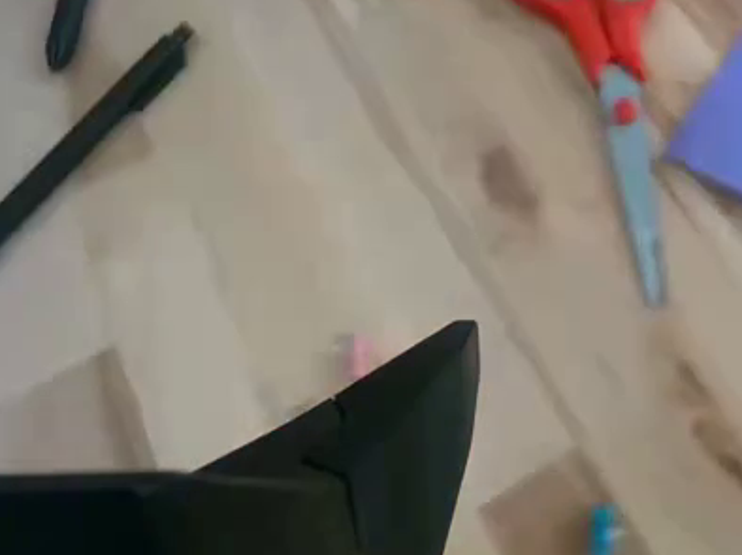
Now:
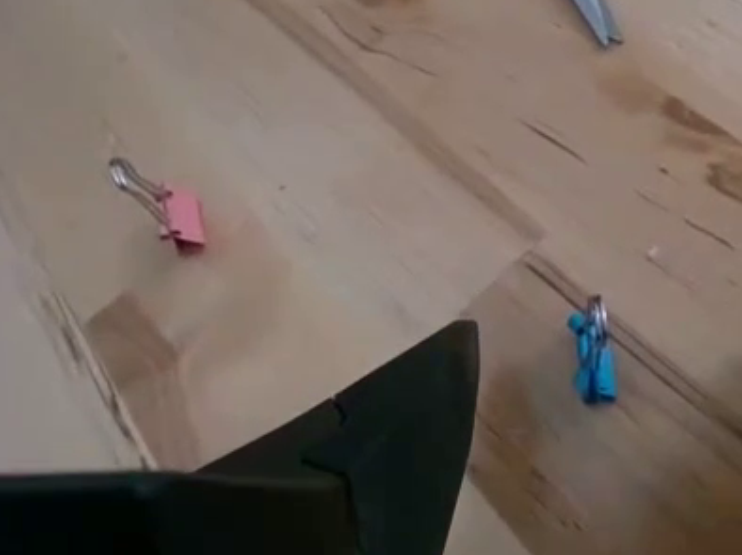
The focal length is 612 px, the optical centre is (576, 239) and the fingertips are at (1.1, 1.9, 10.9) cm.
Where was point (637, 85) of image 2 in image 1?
[667, 346]
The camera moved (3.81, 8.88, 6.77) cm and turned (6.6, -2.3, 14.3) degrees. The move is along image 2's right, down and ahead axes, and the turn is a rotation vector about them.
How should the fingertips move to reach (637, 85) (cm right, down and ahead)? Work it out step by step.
Match in image 1: (667, 346)
Lens distortion: small
Without the rotation = (667, 346) rotated by (-6.6, 2.3, -14.3) degrees = (728, 391)
Parallax in y = 391 - 85 = 306 px
Pixels from centre = 391 - 239 = 152 px
Depth = (focal length * move down - pixels from centre * move ahead) / parallax = (612 * 8.88 - 152 * 6.77) / 306 = (5434.56 - 1029.04) / 306 = 4405.52 / 306 = 14.4 cm
Right of the camera = (x - centre x) * depth / focal length = (637 - 576) * 14.4 / 612 = 1.4 cm
Down from the camera = (y - centre y) * depth / focal length = (85 - 239) * 14.4 / 612 = -3.6 cm
Offset = (right, down, depth) - fingertips = (1.4, -3.6, 14.4) - (1.1, 1.9, 10.9) = (0.3, -5.5, 3.5) cm
Between the fingers? no
